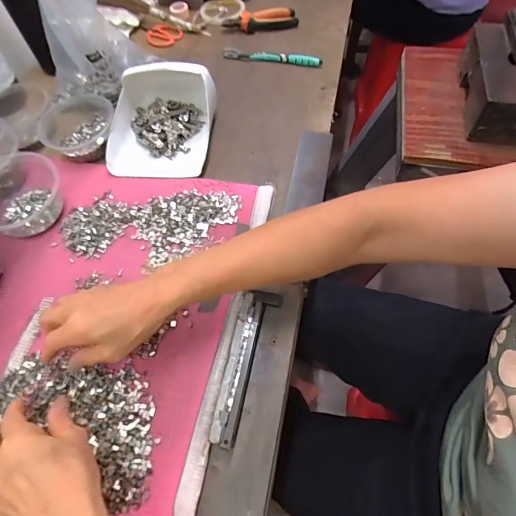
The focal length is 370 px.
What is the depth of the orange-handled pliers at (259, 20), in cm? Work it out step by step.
Opposite edges: (221, 25), (298, 19)
Actual size parallel to the image plane ≈ 16.1 cm
Apparent size = √((298 - 221)² + (25 - 19)²) = 77 px
Distance = focal length · actual size / apparent size = 370 · 16.1 / 77 = 77.4 cm
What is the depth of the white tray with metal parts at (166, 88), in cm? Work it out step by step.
Opposite edges: (161, 62), (161, 178)
Actual size parallel to the image plane ≈ 17.6 cm
Apparent size = 178 - 62 = 116 px
Distance = focal length · actual size / apparent size = 370 · 17.6 / 116 = 56.1 cm
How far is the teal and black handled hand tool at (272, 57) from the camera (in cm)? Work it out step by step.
Opposite edges: (222, 52), (322, 62)
Actual size parallel to the image plane ≈ 19.0 cm
Apparent size = √((322 - 222)² + (62 - 52)²) = 100 px
Distance = focal length · actual size / apparent size = 370 · 19.0 / 100 = 70.3 cm
